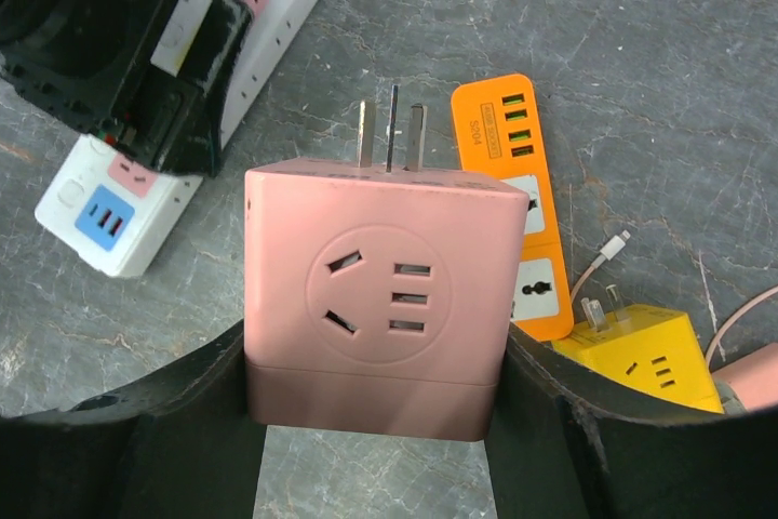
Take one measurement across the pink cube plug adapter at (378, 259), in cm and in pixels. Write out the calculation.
True span ≈ 5.7 cm
Opposite edges: (246, 248), (517, 272)
Apparent span = √((517 - 246)² + (272 - 248)²) = 272 px
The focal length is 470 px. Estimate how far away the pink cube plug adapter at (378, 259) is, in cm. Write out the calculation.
Distance from the camera = focal length × true span / apparent span = 470 × 5.7 / 272 = 9.8 cm
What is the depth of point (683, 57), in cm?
29.2
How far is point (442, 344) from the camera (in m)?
0.102
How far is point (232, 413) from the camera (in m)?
0.101
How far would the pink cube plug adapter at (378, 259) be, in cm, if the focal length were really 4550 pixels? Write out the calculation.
Distance from the camera = focal length × true span / apparent span = 4550 × 5.7 / 272 = 95.3 cm
